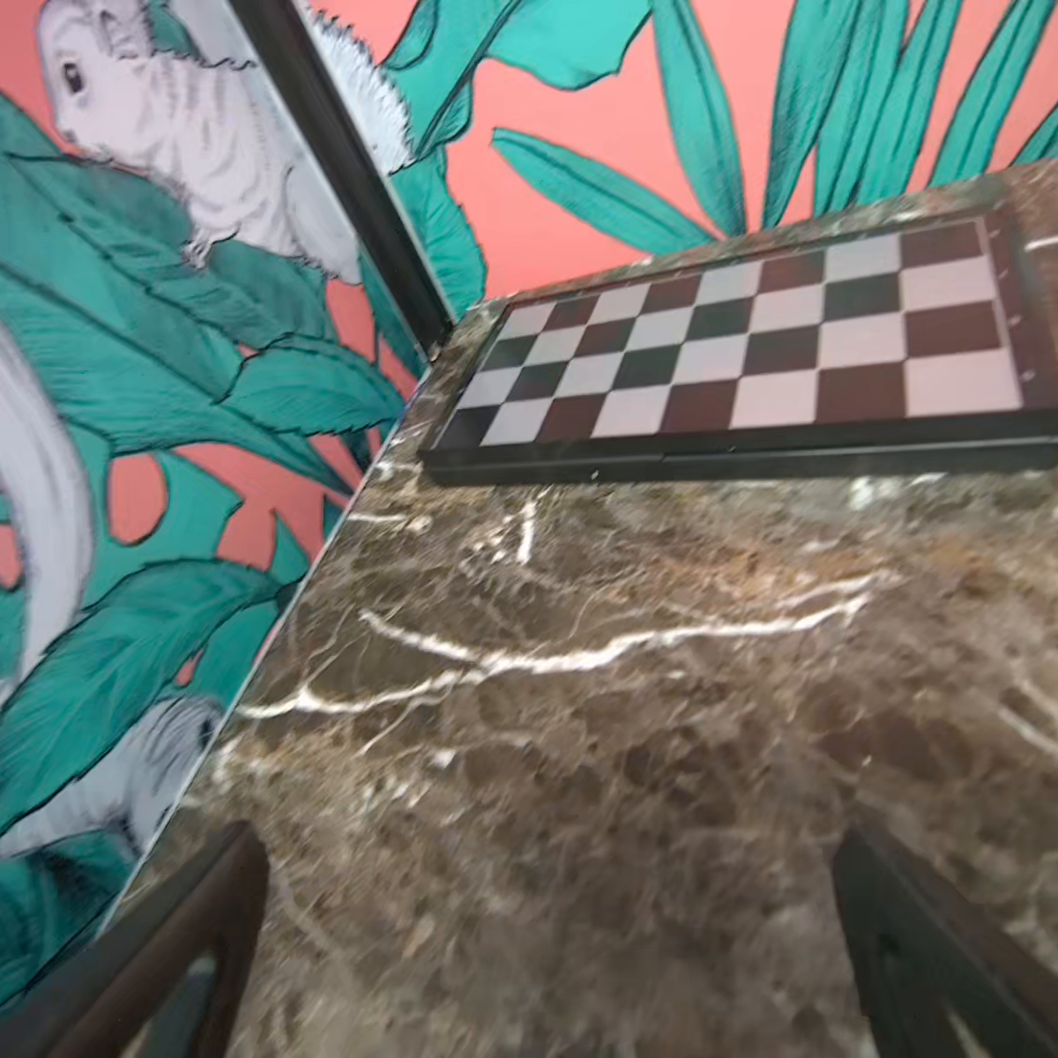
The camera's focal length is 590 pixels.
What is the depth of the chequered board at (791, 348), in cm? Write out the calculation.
Actual size ~ 26.3 cm
Edge pixels: (453, 409), (1020, 308)
Size in pixels = sqrt((1020 - 453)**2 + (409 - 308)**2) = 576 px
Distance from the camera = focal length * actual size / size in pixels = 590 * 26.3 / 576 = 26.9 cm
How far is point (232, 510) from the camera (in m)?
0.367
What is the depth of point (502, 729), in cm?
22.7
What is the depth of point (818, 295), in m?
0.285
